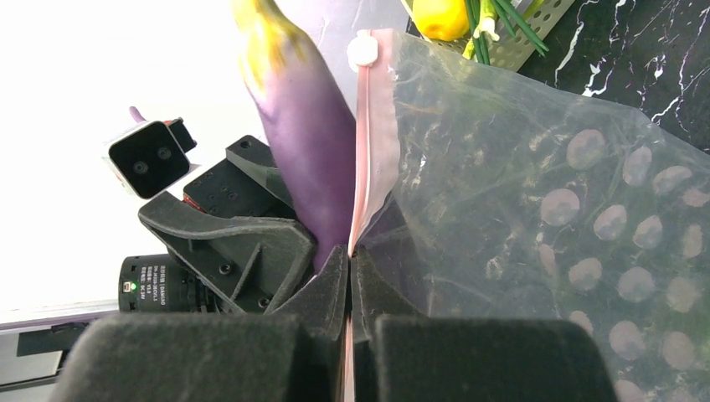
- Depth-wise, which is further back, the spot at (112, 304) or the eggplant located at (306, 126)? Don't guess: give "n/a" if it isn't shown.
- Farther: the spot at (112, 304)
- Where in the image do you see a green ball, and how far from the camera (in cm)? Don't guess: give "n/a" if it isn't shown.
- n/a
